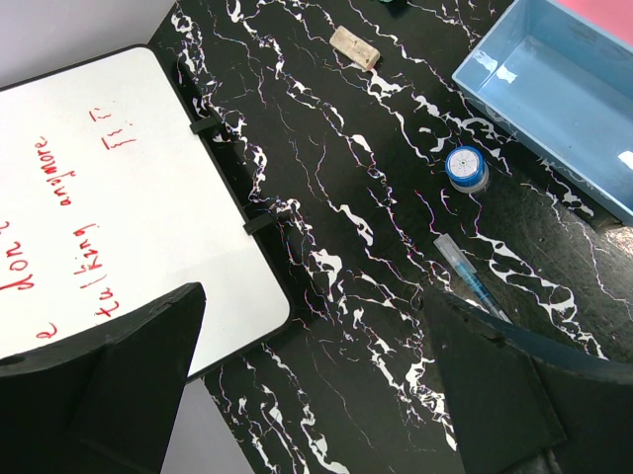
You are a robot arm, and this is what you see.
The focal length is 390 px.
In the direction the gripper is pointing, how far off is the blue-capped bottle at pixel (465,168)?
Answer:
About 0.149 metres, forward only.
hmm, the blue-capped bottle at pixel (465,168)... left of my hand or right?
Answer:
Right, that's it.
